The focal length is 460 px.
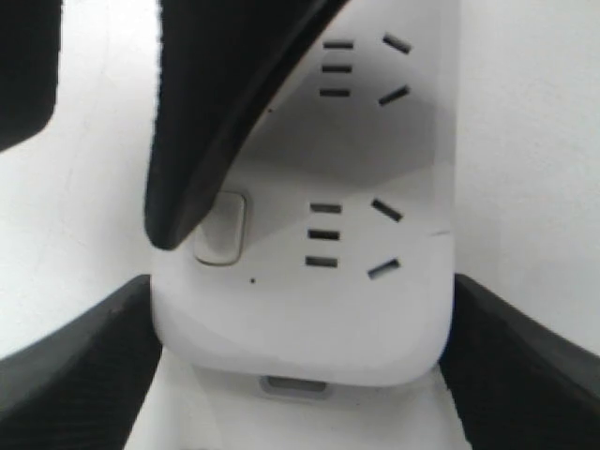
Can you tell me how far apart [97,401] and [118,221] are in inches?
2.62

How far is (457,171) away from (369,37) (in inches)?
1.89

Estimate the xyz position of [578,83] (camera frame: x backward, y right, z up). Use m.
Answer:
(-0.139, 0.084, 0.036)

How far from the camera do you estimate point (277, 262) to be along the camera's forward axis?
0.345 ft

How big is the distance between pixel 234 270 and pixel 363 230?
0.031 m

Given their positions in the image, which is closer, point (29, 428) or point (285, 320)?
point (29, 428)

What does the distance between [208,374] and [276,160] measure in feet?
0.216

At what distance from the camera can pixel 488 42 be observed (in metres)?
0.145

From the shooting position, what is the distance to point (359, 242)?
4.12 inches

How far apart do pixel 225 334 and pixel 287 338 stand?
0.014 meters

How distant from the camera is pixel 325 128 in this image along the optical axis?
0.112 meters

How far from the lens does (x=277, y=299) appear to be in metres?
0.103

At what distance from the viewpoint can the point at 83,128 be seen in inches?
6.00

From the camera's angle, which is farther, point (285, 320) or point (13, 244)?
point (13, 244)

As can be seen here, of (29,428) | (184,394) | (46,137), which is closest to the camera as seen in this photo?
(29,428)

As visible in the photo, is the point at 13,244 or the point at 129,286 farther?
the point at 13,244

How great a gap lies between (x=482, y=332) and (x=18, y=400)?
8.5 cm

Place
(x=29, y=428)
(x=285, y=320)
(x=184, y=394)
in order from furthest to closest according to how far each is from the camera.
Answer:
(x=184, y=394)
(x=285, y=320)
(x=29, y=428)

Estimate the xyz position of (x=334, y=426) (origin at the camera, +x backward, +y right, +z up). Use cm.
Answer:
(-12.6, 1.0, -6.0)

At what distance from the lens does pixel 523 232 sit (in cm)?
13.2

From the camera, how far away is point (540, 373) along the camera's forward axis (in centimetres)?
7.8

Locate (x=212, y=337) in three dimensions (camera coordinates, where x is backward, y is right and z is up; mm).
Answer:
(-103, -19, -30)

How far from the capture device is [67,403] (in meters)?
0.079
